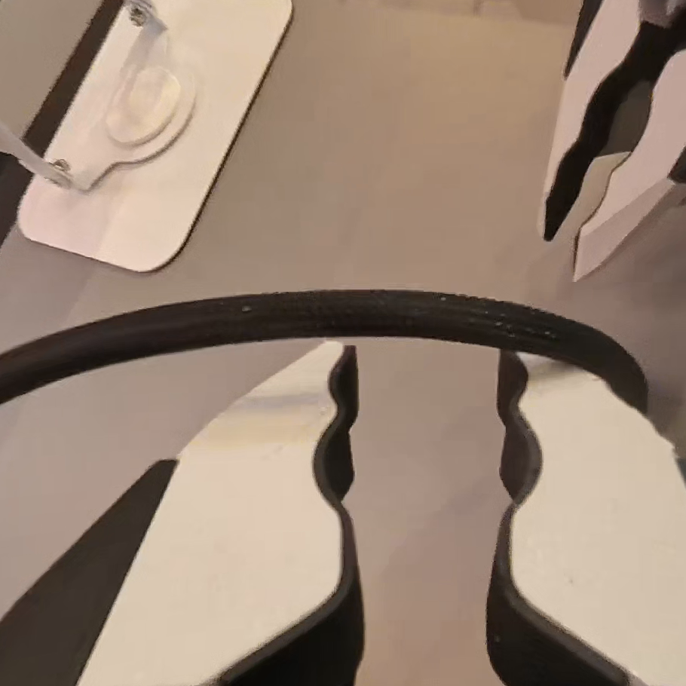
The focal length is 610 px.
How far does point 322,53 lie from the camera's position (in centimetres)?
42.6

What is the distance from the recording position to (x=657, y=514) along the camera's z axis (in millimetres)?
75

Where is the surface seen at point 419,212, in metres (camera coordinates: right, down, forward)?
(0.047, -0.072, 0.347)

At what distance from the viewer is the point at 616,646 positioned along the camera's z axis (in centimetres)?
5.9

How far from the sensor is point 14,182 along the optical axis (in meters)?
0.531

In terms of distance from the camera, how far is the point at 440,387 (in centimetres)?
30.4

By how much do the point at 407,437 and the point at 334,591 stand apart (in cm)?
23.6

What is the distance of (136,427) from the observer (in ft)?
1.269

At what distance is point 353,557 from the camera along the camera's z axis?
0.246ft

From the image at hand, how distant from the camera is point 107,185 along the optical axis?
472 mm

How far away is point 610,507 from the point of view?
0.077 meters

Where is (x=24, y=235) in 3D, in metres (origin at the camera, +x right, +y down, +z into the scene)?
(-0.228, -0.075, 0.501)

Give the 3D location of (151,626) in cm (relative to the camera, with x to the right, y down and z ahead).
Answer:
(-2.1, 3.2, 6.9)
